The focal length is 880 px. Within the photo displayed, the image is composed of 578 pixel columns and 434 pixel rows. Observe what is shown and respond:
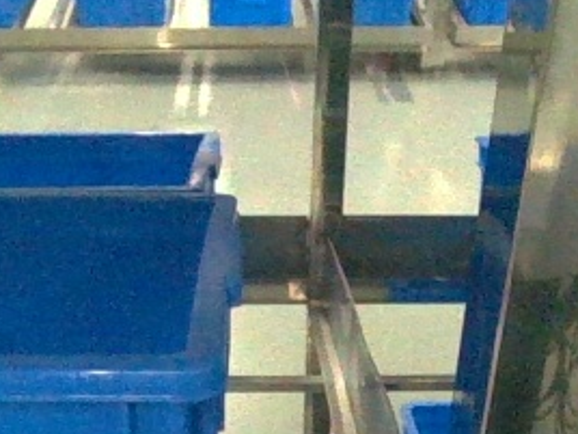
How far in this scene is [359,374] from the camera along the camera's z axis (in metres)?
0.74

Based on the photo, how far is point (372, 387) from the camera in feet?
2.27

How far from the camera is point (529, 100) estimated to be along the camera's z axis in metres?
0.23

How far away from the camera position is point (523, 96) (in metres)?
0.23

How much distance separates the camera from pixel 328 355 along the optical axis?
0.85 meters

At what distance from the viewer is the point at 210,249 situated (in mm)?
540

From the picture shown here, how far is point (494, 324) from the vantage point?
0.26 metres
